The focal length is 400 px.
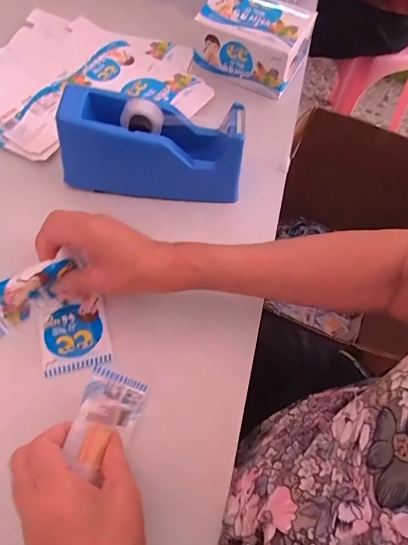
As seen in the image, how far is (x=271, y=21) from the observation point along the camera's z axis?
0.532m

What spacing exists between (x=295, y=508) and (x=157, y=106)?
38.4 cm

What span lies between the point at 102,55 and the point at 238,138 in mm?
307

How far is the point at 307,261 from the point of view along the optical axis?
0.347 metres

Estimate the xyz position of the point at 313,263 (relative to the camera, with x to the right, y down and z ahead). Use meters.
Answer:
(0.094, -0.008, 0.346)

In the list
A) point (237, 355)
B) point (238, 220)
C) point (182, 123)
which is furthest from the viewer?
point (238, 220)

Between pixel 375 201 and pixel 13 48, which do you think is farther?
pixel 375 201

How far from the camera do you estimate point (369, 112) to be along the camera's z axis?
61.15 inches

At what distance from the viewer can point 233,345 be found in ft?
1.315

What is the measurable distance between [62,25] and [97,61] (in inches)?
3.97

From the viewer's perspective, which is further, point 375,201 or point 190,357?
point 375,201

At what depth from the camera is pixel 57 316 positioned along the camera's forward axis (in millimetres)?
400

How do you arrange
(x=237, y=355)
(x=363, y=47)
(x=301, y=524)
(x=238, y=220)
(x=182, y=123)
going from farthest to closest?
(x=363, y=47) → (x=238, y=220) → (x=182, y=123) → (x=237, y=355) → (x=301, y=524)

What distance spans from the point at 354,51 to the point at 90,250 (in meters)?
0.983

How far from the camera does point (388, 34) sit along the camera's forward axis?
963mm

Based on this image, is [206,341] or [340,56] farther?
[340,56]

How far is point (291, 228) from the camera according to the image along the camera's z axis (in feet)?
3.912

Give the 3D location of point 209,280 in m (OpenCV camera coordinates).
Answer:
(0.005, 0.007, 0.353)

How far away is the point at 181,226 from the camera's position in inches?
21.15

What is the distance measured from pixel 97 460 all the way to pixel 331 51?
1.082m

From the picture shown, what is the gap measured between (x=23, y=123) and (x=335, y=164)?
0.748 metres

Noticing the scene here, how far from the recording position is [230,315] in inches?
15.77

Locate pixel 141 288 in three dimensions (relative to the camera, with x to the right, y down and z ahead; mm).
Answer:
(-55, 14, 355)
